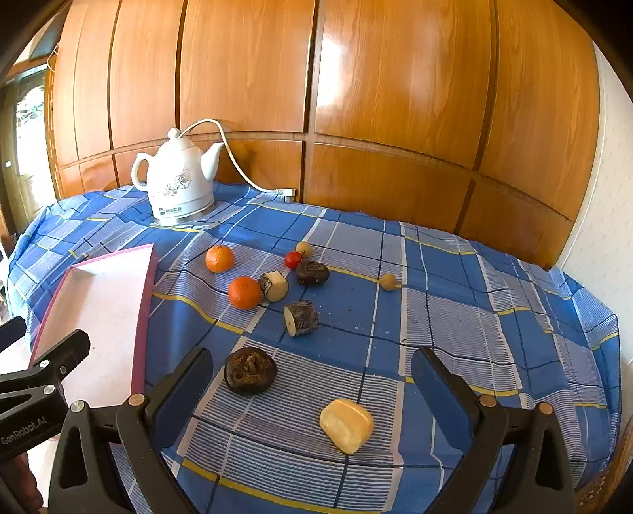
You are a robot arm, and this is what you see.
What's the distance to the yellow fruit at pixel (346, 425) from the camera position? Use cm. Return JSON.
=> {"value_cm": 15.9}
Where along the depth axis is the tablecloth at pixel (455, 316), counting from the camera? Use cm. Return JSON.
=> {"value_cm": 29.3}
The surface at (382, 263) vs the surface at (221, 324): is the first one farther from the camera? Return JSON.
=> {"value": true}
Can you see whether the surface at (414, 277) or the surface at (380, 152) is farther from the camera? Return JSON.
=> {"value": "surface at (380, 152)"}
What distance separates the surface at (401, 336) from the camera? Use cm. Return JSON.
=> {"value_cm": 26.5}
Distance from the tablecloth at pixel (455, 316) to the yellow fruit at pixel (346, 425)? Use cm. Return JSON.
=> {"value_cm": 22.6}
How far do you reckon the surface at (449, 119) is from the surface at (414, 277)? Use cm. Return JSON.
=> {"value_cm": 34.2}
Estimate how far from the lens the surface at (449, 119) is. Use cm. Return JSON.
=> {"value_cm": 35.7}
